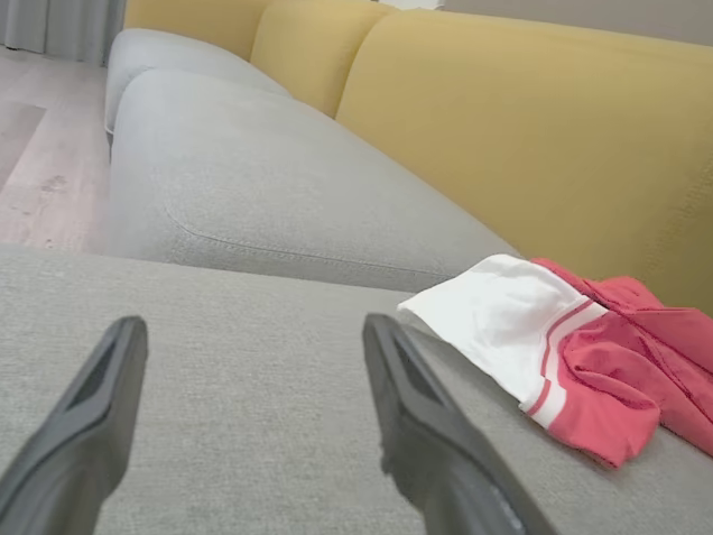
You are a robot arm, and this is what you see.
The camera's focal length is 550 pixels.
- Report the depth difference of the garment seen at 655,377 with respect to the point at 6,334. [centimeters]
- 15.4 cm
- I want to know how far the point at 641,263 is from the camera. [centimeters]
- 77.9 cm
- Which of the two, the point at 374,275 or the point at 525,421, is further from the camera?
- the point at 374,275
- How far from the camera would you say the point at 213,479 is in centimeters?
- 20.9 cm
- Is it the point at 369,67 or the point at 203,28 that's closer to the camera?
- the point at 369,67
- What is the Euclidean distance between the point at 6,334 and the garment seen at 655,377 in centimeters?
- 39.7 cm
